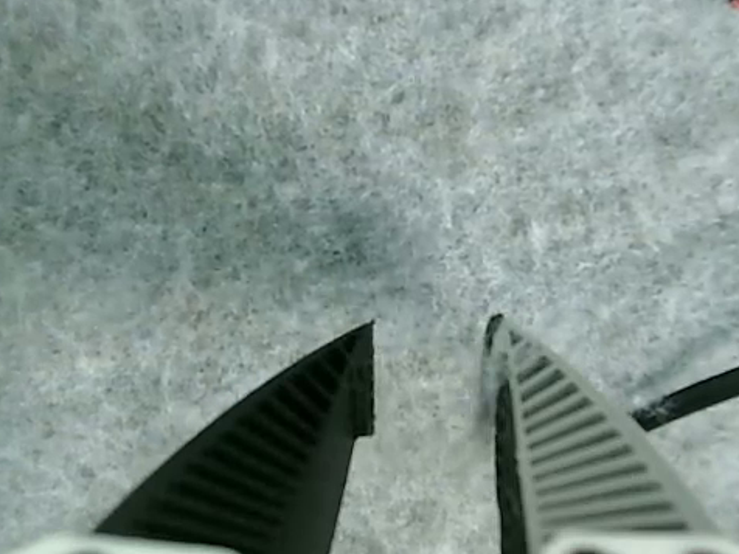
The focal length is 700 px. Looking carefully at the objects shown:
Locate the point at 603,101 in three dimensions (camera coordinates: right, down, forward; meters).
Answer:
(0.040, -0.030, 0.118)

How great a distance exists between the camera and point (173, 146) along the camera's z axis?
0.417 ft

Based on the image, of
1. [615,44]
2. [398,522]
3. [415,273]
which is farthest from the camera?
[398,522]

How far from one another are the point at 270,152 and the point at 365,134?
0.017 m

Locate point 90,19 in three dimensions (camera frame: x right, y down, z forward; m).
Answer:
(-0.047, -0.043, 0.119)

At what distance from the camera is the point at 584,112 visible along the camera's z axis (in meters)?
0.119

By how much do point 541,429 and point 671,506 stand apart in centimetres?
2.1

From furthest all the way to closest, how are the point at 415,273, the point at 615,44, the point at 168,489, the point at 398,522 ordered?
the point at 398,522 → the point at 415,273 → the point at 615,44 → the point at 168,489

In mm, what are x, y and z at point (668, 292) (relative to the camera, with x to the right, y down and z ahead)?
(57, 3, 132)

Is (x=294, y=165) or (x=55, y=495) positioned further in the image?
(x=55, y=495)

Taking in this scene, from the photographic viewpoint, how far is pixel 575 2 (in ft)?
0.365

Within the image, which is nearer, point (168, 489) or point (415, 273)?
point (168, 489)

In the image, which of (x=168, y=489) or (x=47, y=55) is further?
(x=47, y=55)

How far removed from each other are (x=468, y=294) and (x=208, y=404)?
2.37 inches

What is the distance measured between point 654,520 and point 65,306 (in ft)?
0.376

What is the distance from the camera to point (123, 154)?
0.422ft

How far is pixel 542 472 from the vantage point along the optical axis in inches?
3.57

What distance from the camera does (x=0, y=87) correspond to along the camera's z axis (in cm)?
12.5

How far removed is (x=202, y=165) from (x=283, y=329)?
36 mm

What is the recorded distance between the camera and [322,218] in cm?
13.1

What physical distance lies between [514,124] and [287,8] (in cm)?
4.3

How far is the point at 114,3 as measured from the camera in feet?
0.385

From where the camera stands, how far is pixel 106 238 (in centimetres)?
13.6
